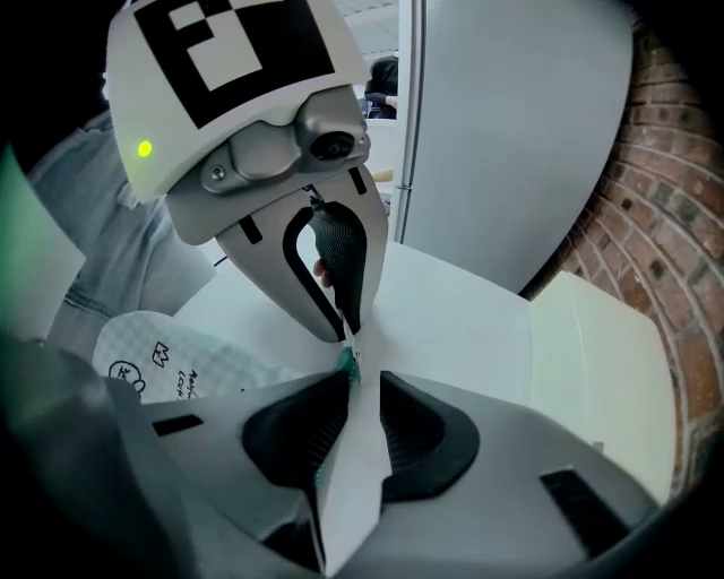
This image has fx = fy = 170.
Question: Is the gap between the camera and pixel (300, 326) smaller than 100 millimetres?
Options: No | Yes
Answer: No

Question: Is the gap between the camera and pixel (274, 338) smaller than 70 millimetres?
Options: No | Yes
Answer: No

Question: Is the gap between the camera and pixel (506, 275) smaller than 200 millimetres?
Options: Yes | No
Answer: No

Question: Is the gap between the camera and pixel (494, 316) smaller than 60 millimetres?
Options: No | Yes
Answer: No

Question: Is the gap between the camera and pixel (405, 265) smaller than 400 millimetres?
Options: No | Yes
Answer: Yes

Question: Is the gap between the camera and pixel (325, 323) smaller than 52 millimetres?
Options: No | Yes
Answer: No

